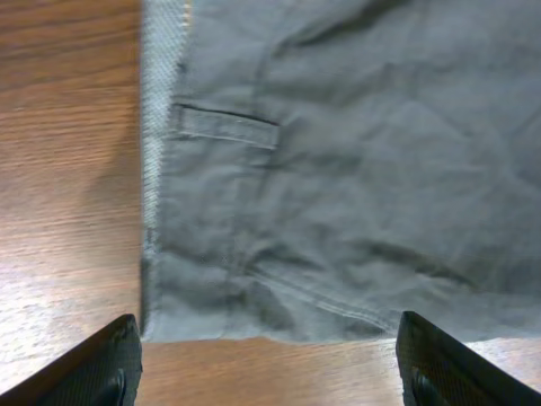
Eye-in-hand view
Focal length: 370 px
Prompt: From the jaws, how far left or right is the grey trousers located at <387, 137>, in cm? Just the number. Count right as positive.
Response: 5.5

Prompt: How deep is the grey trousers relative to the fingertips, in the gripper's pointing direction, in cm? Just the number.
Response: 9.8

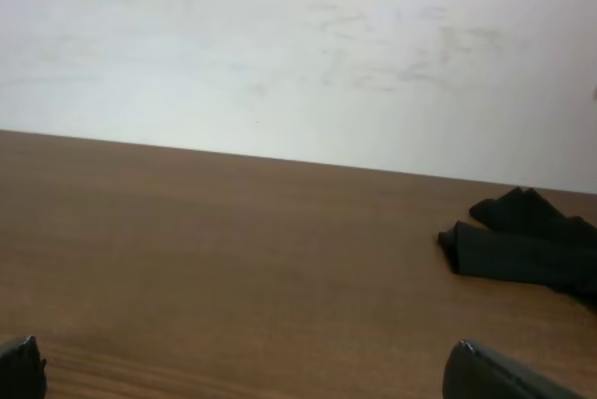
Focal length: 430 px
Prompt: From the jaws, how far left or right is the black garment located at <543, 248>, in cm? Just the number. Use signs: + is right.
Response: 28.4

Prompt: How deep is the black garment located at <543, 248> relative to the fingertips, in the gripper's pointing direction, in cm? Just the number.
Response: 28.5

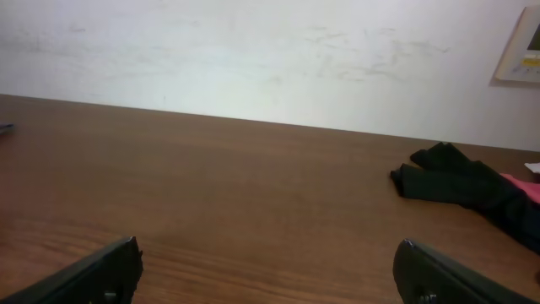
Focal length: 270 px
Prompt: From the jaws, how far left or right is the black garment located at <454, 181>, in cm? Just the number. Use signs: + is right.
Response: 28.1

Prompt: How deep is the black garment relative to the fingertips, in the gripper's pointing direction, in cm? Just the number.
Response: 28.6

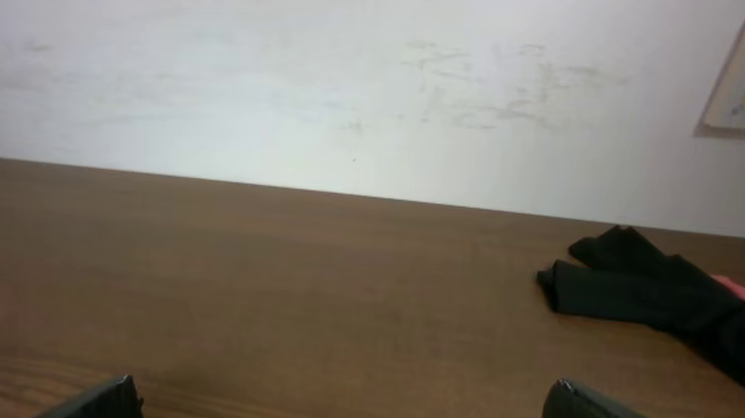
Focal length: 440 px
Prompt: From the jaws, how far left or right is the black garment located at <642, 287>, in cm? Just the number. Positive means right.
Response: 28.4

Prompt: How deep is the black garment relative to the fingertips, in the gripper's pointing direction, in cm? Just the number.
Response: 28.5

